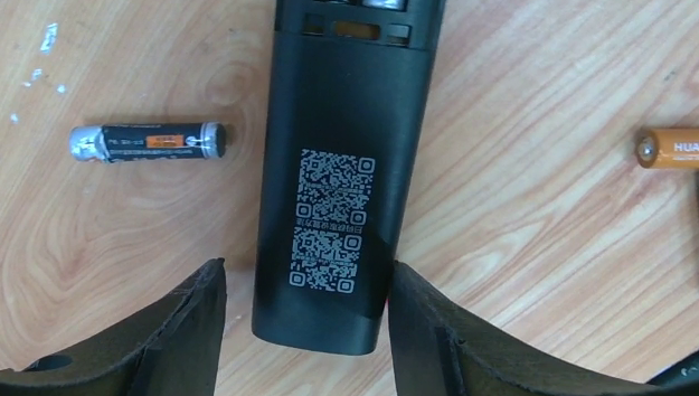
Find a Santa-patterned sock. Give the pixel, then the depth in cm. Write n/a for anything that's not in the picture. n/a
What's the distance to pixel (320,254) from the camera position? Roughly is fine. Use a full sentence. From the lens, pixel (320,254) is about 13 centimeters away.
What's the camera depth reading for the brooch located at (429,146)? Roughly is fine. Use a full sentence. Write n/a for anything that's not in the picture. n/a
